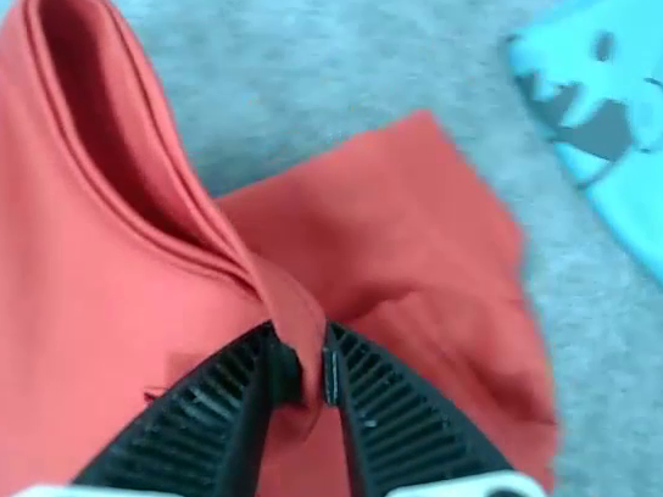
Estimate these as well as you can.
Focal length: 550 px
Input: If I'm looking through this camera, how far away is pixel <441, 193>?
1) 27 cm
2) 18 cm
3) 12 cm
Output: 2
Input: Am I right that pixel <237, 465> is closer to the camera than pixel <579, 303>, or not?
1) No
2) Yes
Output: 2
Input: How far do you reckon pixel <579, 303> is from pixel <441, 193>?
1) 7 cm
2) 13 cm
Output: 1
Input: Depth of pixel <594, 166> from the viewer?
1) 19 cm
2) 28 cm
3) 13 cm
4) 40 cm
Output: 1
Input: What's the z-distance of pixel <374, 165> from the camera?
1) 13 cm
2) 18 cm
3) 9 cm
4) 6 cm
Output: 2
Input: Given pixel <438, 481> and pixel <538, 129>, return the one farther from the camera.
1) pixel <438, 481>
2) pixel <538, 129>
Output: 2
